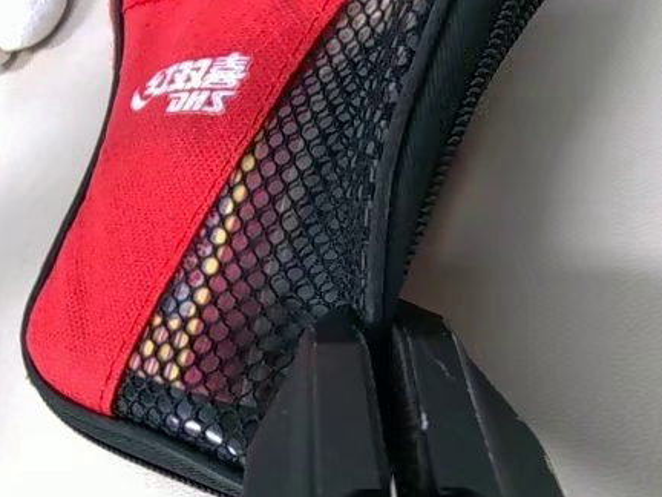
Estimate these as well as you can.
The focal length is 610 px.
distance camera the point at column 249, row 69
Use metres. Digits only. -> 0.126
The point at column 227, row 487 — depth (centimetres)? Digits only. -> 10.1
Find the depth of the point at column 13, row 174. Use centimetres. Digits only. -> 21.9
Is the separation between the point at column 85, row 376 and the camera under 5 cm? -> nope
